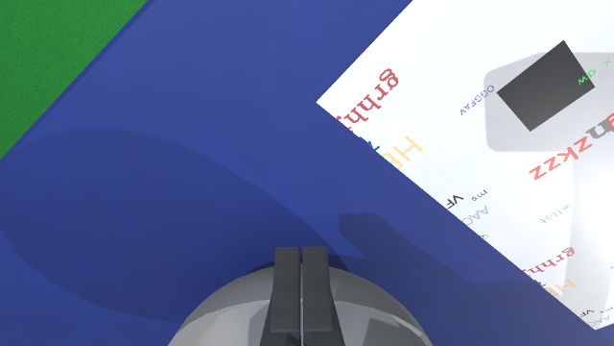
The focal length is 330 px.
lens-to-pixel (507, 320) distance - 25.7 centimeters
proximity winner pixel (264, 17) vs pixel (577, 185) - Pixel (264, 17)
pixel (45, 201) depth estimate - 18.5 centimeters
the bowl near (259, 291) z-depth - 16.0 centimeters
